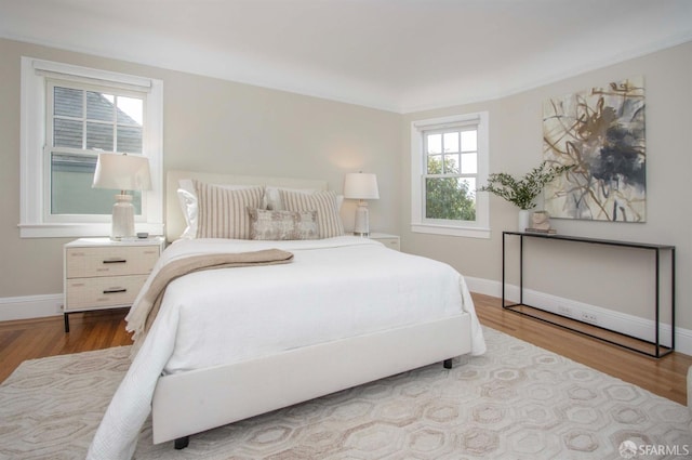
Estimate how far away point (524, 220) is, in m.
3.316
